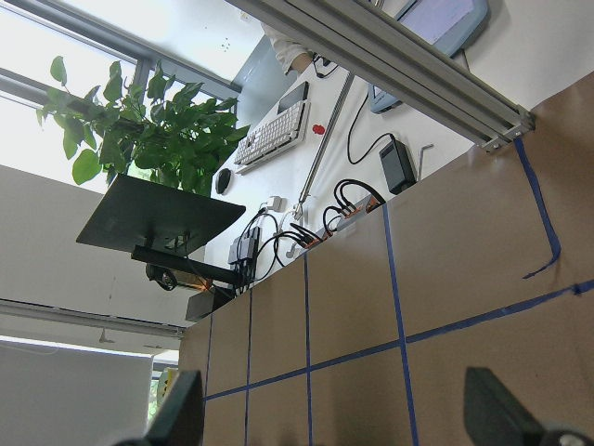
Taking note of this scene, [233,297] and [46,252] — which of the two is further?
[46,252]

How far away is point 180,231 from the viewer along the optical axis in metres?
1.189

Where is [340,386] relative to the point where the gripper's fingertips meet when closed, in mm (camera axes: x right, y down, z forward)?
(57, 215, 561)

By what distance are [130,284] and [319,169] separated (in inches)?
71.25

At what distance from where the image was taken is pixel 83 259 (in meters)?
2.425

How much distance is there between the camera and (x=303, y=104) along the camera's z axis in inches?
49.03

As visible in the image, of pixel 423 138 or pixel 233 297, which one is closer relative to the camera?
pixel 423 138

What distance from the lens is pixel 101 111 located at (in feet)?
9.200

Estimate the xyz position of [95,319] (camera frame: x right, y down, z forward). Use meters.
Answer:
(-0.602, 0.284, 1.274)

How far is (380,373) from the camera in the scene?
65.4 centimetres

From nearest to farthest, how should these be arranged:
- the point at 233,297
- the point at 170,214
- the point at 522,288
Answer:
the point at 522,288, the point at 170,214, the point at 233,297

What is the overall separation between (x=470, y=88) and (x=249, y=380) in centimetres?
76.9

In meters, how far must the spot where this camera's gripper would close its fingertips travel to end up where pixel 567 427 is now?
0.399

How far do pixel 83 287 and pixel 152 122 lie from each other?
119.3cm

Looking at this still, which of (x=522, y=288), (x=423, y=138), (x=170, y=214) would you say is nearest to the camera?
(x=522, y=288)

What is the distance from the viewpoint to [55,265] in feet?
7.660

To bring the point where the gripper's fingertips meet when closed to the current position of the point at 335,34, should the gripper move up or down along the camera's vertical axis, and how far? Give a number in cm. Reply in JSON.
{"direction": "up", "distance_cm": 24.1}

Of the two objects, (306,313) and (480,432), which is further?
(306,313)

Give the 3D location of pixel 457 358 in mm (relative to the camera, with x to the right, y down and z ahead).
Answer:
(202, 173, 553)

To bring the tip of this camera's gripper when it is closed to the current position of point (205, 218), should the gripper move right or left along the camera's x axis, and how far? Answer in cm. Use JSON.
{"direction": "left", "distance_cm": 25.5}

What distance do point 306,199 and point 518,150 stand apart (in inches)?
24.53

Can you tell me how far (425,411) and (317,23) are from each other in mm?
490

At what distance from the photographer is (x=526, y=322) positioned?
490 mm

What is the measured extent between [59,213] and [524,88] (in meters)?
2.485

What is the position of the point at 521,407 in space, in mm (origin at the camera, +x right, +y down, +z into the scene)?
(61, 50, 118)

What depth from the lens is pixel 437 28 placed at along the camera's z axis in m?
0.822

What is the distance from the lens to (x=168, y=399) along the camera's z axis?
0.409ft
